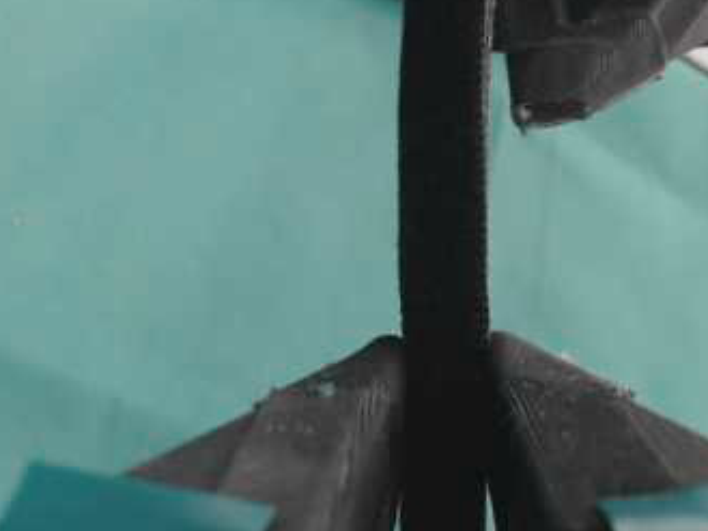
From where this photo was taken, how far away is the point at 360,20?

58.3 cm

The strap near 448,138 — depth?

14.4 cm

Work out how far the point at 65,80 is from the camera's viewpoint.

47.0 cm

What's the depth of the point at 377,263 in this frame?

48.8 cm

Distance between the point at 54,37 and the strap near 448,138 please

36.2 cm

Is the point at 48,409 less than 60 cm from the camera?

Yes

